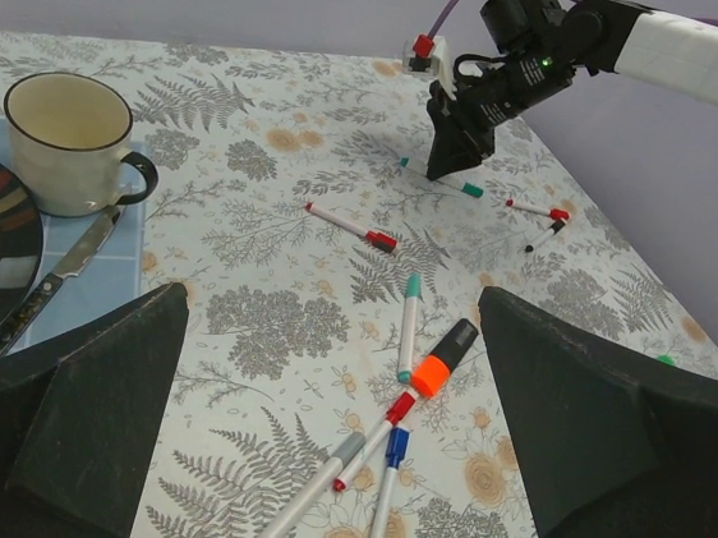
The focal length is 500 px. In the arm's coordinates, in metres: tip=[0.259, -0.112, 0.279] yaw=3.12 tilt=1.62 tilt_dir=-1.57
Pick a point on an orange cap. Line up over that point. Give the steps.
Orange cap: at (428, 375)
Where the gripper would land: (180, 512)
Error right in the image ≈ 0.190 m
Error up in the image ≈ 0.129 m
Image right, in the arm's axes = (cos(yaw), sin(yaw)) = (cos(3.12), sin(3.12)) = (-1.000, 0.022)
Image up, in the arm's axes = (-sin(yaw), cos(yaw)) = (-0.022, -1.000)
Move = error right * image right + error up * image up = 0.190 * (-1.000, 0.022) + 0.129 * (-0.022, -1.000) = (-0.193, -0.125) m
New position = tip + move = (0.259, -0.112) + (-0.193, -0.125) = (0.066, -0.237) m
Distance to move = sqrt((-0.193)^2 + (-0.125)^2) = 0.230 m
Lined up to begin with (within 0.02 m)? 0.230 >= 0.02, so no
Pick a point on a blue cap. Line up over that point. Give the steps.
Blue cap: at (396, 442)
Where the gripper would land: (180, 512)
Error right in the image ≈ 0.157 m
Error up in the image ≈ 0.065 m
Image right, in the arm's axes = (cos(yaw), sin(yaw)) = (cos(3.12), sin(3.12)) = (-1.000, 0.022)
Image up, in the arm's axes = (-sin(yaw), cos(yaw)) = (-0.022, -1.000)
Move = error right * image right + error up * image up = 0.157 * (-1.000, 0.022) + 0.065 * (-0.022, -1.000) = (-0.158, -0.062) m
New position = tip + move = (0.259, -0.112) + (-0.158, -0.062) = (0.101, -0.174) m
Distance to move = sqrt((-0.158)^2 + (-0.062)^2) = 0.170 m
Lined up to begin with (within 0.02 m)? 0.170 >= 0.02, so no
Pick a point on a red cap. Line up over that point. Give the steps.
Red cap: at (400, 408)
Where the gripper would land: (180, 512)
Error right in the image ≈ 0.161 m
Error up in the image ≈ 0.094 m
Image right, in the arm's axes = (cos(yaw), sin(yaw)) = (cos(3.12), sin(3.12)) = (-1.000, 0.022)
Image up, in the arm's axes = (-sin(yaw), cos(yaw)) = (-0.022, -1.000)
Move = error right * image right + error up * image up = 0.161 * (-1.000, 0.022) + 0.094 * (-0.022, -1.000) = (-0.163, -0.090) m
New position = tip + move = (0.259, -0.112) + (-0.163, -0.090) = (0.096, -0.202) m
Distance to move = sqrt((-0.163)^2 + (-0.090)^2) = 0.186 m
Lined up to begin with (within 0.02 m)? 0.186 >= 0.02, so no
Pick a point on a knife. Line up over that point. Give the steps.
Knife: at (56, 281)
Where the gripper would land: (180, 512)
Error right in the image ≈ -0.128 m
Error up in the image ≈ 0.145 m
Image right, in the arm's axes = (cos(yaw), sin(yaw)) = (cos(3.12), sin(3.12)) = (-1.000, 0.022)
Image up, in the arm's axes = (-sin(yaw), cos(yaw)) = (-0.022, -1.000)
Move = error right * image right + error up * image up = -0.128 * (-1.000, 0.022) + 0.145 * (-0.022, -1.000) = (0.125, -0.148) m
New position = tip + move = (0.259, -0.112) + (0.125, -0.148) = (0.384, -0.260) m
Distance to move = sqrt(0.125^2 + (-0.148)^2) = 0.194 m
Lined up to begin with (within 0.02 m)? 0.194 >= 0.02, so no
